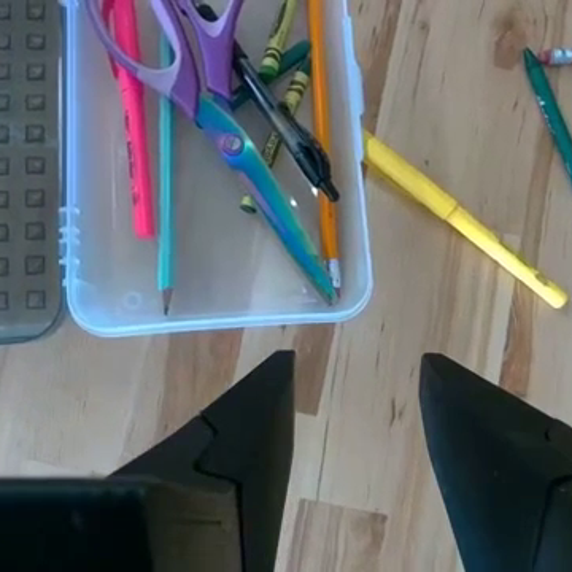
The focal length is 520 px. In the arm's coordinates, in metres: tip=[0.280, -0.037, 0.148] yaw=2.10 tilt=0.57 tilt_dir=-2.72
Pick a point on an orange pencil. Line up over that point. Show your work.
Orange pencil: pixel (561, 56)
Going straight down, the gripper lands at: (320, 393)
Error right in the picture ≈ 0.132 m
Error up in the picture ≈ 0.182 m
Picture right, in the arm's axes = (cos(yaw), sin(yaw)) = (cos(2.10), sin(2.10)) = (-0.505, 0.863)
Picture up, in the arm's axes = (-sin(yaw), cos(yaw)) = (-0.863, -0.505)
Move = error right × picture right + error up × picture up = 0.132 × (-0.505, 0.863) + 0.182 × (-0.863, -0.505) = (-0.224, 0.022) m
New position = tip + move = (0.280, -0.037) + (-0.224, 0.022) = (0.056, -0.015) m
Length of the move = √((-0.224)² + 0.022²) = 0.225 m
Already lined up (within 0.02 m)? 0.225 ≥ 0.02, so no
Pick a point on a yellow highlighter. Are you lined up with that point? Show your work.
Yellow highlighter: pixel (385, 159)
Going straight down, the gripper lands at: (320, 393)
Error right in the picture ≈ 0.031 m
Error up in the picture ≈ 0.115 m
Picture right, in the arm's axes = (cos(yaw), sin(yaw)) = (cos(2.10), sin(2.10)) = (-0.505, 0.863)
Picture up, in the arm's axes = (-sin(yaw), cos(yaw)) = (-0.863, -0.505)
Move = error right × picture right + error up × picture up = 0.031 × (-0.505, 0.863) + 0.115 × (-0.863, -0.505) = (-0.115, -0.031) m
New position = tip + move = (0.280, -0.037) + (-0.115, -0.031) = (0.165, -0.068) m
Length of the move = √((-0.115)² + (-0.031)²) = 0.119 m
Lined up (within 0.02 m)? 0.119 ≥ 0.02, so no
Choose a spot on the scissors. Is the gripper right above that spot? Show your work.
Scissors: pixel (173, 80)
Going straight down, the gripper lands at: (320, 393)
Error right in the picture ≈ -0.073 m
Error up in the picture ≈ 0.146 m
Picture right, in the arm's axes = (cos(yaw), sin(yaw)) = (cos(2.10), sin(2.10)) = (-0.505, 0.863)
Picture up, in the arm's axes = (-sin(yaw), cos(yaw)) = (-0.863, -0.505)
Move = error right × picture right + error up × picture up = -0.073 × (-0.505, 0.863) + 0.146 × (-0.863, -0.505) = (-0.089, -0.137) m
New position = tip + move = (0.280, -0.037) + (-0.089, -0.137) = (0.191, -0.174) m
Length of the move = √((-0.089)² + (-0.137)²) = 0.163 m
Lined up (within 0.02 m)? 0.163 ≥ 0.02, so no
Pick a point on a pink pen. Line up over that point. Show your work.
Pink pen: pixel (134, 105)
Going straight down, the gripper lands at: (320, 393)
Error right in the picture ≈ -0.094 m
Error up in the picture ≈ 0.138 m
Picture right, in the arm's axes = (cos(yaw), sin(yaw)) = (cos(2.10), sin(2.10)) = (-0.505, 0.863)
Picture up, in the arm's axes = (-sin(yaw), cos(yaw)) = (-0.863, -0.505)
Move = error right × picture right + error up × picture up = -0.094 × (-0.505, 0.863) + 0.138 × (-0.863, -0.505) = (-0.072, -0.151) m
New position = tip + move = (0.280, -0.037) + (-0.072, -0.151) = (0.208, -0.188) m
Length of the move = √((-0.072)² + (-0.151)²) = 0.167 m
Already lined up (within 0.02 m)? 0.167 ≥ 0.02, so no
